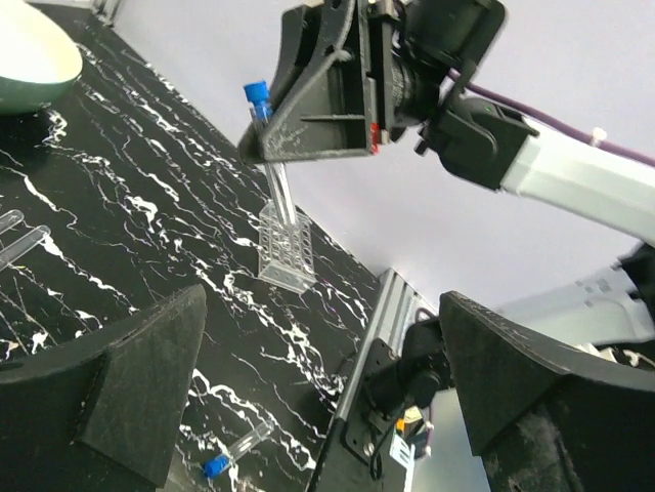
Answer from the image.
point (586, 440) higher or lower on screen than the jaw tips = Lower.
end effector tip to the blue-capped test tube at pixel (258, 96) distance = 139 mm.
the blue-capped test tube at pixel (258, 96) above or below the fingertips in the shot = Above.
